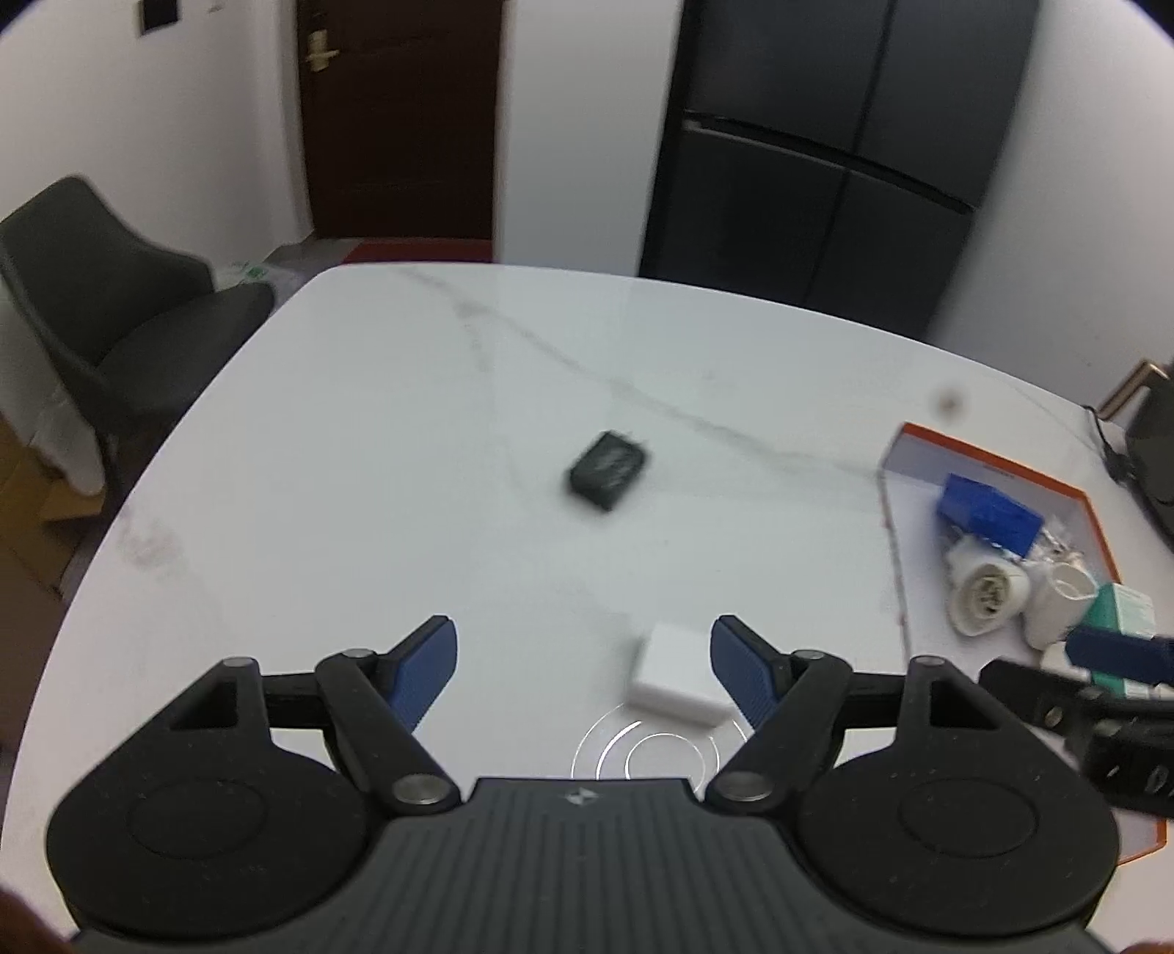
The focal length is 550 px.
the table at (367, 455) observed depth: 35.0 centimeters
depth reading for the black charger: 33.5 centimeters
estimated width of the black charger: 5.2 centimeters
